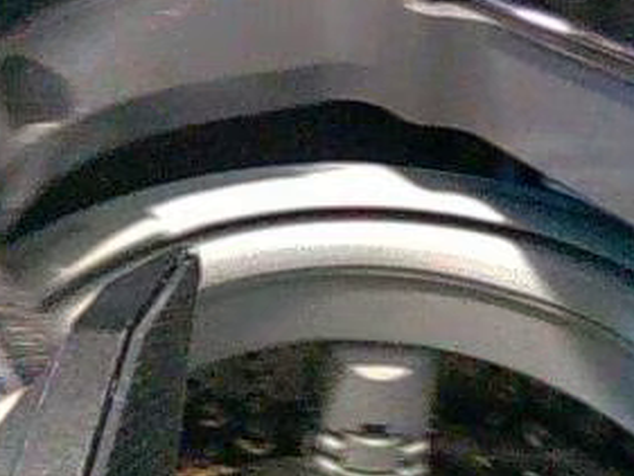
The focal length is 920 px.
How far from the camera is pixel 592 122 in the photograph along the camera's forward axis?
42.0 centimetres

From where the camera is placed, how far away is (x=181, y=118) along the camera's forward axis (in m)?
0.494

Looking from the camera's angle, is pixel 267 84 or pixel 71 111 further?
pixel 267 84

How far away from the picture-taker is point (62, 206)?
465 millimetres

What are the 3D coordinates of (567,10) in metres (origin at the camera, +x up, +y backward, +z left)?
(0.111, -0.433, -0.122)

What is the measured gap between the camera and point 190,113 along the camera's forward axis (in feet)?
1.631

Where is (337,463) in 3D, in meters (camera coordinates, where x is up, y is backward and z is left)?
(-0.131, -0.551, -0.012)

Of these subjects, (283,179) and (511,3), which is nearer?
(511,3)

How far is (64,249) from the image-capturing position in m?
0.457

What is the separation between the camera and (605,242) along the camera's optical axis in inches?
18.86

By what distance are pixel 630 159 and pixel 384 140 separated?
0.554 feet

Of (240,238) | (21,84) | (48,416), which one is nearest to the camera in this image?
(48,416)

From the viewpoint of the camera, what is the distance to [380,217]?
1.706 feet

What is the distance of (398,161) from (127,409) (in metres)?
0.465

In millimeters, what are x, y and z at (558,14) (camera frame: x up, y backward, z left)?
(110, -437, -119)

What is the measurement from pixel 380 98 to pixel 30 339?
1.108 ft

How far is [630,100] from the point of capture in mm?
393

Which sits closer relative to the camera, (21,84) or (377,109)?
(21,84)

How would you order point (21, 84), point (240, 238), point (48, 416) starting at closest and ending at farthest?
point (48, 416), point (21, 84), point (240, 238)

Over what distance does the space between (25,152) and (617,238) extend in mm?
299

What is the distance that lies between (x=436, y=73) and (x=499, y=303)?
0.137 m

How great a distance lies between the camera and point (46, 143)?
433mm

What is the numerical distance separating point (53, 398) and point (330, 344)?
0.460 metres
